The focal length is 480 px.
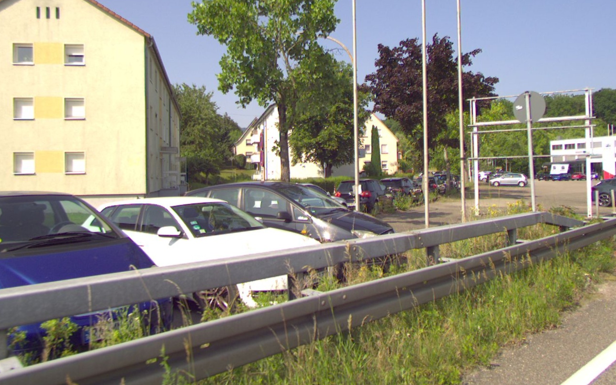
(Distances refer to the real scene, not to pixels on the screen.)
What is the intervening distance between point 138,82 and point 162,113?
373 inches

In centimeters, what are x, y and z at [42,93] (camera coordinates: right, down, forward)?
(-1300, -463, 2202)

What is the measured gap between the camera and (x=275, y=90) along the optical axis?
38.8 ft

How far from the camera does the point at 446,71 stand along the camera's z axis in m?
26.8

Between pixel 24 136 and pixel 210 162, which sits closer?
pixel 24 136

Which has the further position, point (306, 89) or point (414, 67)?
point (414, 67)

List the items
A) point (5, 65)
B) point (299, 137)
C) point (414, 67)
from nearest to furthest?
point (5, 65) < point (414, 67) < point (299, 137)

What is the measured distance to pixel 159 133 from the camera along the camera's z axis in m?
30.5

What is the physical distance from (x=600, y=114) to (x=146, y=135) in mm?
19135

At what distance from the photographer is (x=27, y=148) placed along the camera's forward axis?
72.0 ft

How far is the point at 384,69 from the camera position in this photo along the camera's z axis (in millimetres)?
28411

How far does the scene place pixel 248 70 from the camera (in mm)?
11664

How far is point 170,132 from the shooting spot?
40.7 m

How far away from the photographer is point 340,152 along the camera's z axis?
44147mm

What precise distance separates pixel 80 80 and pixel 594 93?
2164 cm

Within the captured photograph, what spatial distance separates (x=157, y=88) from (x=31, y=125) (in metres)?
9.05

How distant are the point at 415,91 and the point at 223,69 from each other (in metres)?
16.3

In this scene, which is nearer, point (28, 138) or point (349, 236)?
point (349, 236)

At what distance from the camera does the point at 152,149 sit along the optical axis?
26.4m

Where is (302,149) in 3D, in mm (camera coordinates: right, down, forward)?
(-522, -3807, 43742)

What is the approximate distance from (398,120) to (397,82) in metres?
3.29

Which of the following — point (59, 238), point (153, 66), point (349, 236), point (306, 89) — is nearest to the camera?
point (59, 238)

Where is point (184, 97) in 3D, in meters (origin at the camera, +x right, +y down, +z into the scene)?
(-16.78, -12.40, 62.69)
